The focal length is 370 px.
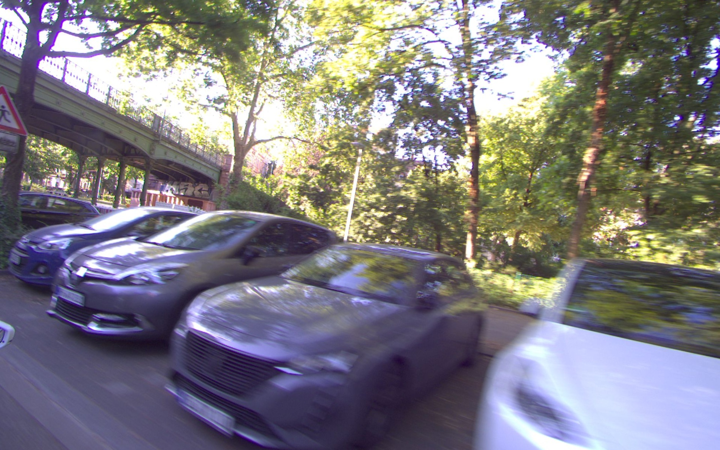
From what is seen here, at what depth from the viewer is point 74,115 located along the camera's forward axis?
61.9 ft

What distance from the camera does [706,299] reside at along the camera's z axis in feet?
13.2

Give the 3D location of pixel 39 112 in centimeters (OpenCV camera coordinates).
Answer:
(-1797, -658, 2065)

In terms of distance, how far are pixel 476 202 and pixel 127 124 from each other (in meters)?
22.0

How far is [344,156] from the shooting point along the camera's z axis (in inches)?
692

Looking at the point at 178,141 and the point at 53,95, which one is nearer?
the point at 53,95

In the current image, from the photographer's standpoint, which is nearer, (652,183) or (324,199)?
(652,183)

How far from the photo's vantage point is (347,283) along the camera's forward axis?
4.93 meters

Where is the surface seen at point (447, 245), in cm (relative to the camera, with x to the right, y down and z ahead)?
(386, 46, 1671)

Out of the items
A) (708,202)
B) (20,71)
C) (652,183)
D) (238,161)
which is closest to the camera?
(20,71)

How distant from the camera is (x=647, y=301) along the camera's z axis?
15.8 ft

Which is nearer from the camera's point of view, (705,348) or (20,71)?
(705,348)

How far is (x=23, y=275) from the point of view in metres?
5.37

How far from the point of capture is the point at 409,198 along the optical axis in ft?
44.5

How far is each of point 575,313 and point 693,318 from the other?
1.61 meters

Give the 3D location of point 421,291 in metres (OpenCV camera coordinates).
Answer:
(0.59, 0.53, 3.61)

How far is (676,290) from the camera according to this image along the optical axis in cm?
278

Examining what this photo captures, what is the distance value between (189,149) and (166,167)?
499 cm

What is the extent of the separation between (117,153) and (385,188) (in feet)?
76.5

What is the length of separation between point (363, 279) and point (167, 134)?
28410 mm

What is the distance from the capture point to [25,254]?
5433 mm

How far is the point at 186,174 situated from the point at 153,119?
46.2 feet

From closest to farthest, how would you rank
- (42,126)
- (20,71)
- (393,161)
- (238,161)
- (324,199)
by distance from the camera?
(20,71), (393,161), (324,199), (238,161), (42,126)
